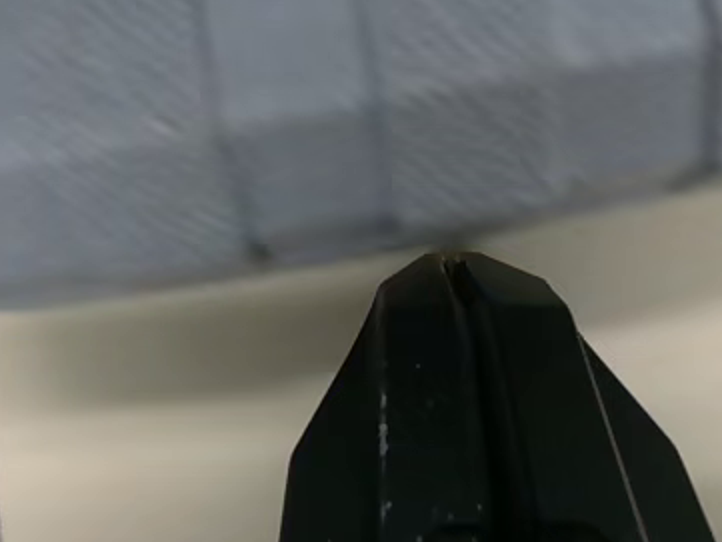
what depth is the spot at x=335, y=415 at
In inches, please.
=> 2.6 in
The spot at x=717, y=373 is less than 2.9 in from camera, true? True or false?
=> false
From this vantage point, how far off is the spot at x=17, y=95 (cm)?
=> 6.4 cm
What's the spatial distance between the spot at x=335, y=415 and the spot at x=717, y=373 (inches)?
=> 2.0 in
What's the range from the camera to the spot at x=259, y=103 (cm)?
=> 6.4 cm
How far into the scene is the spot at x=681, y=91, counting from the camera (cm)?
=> 6.7 cm
